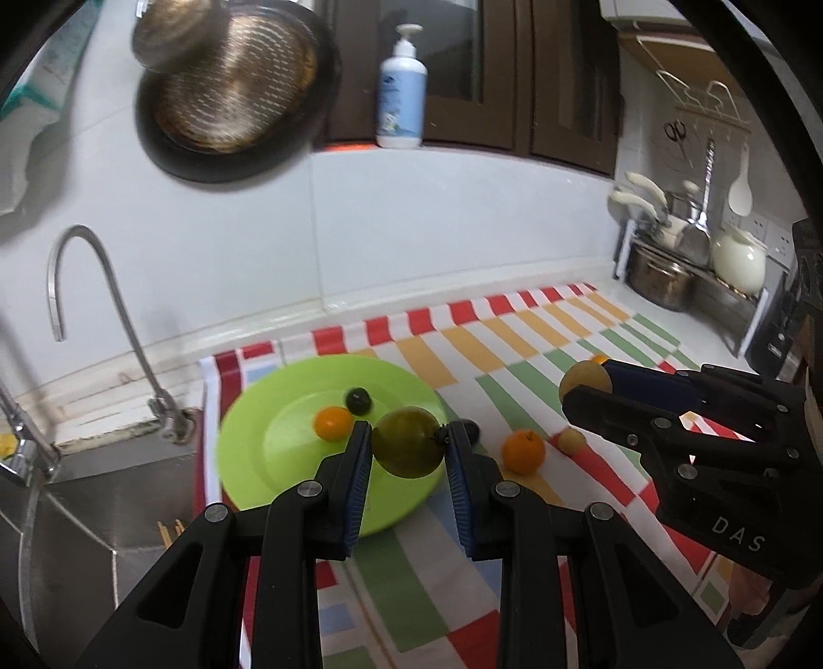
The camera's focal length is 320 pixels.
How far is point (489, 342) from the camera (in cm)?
42.9
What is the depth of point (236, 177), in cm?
26.1
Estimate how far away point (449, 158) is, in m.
0.37
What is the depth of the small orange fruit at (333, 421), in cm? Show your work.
Physical span ≈ 3.3 cm
Opposite edges: (333, 406), (333, 442)
Span in the image = 442 - 406 = 36 px
Distance from the camera = focal length * physical span / span in the image = 320 * 3.3 / 36 = 29.3 cm
